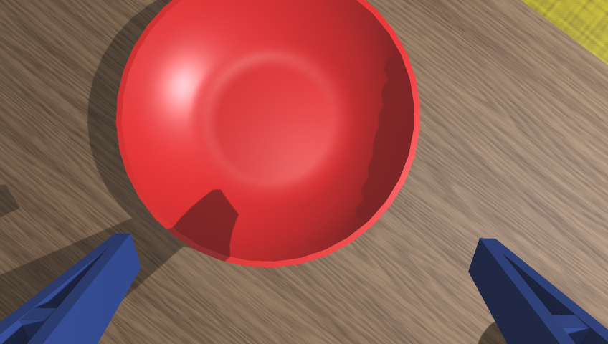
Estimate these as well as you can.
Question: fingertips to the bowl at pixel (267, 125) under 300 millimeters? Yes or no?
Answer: yes

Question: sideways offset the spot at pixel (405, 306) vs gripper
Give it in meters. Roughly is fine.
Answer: Lining my fingers up with the spot at pixel (405, 306) takes a sideways move of 0.06 meters right.

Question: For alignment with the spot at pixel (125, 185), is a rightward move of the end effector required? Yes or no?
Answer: no

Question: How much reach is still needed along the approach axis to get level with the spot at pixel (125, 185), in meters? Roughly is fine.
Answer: The spot at pixel (125, 185) lies ahead of the gripper tips, along the gripper axis, by 0.10 meters.

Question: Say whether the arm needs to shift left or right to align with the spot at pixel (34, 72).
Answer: For alignment with the spot at pixel (34, 72), the direction of travel is left.

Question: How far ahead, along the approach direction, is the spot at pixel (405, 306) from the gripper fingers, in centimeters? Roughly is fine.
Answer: The along-axis distance from the fingertips to the spot at pixel (405, 306) works out to 7 centimeters.

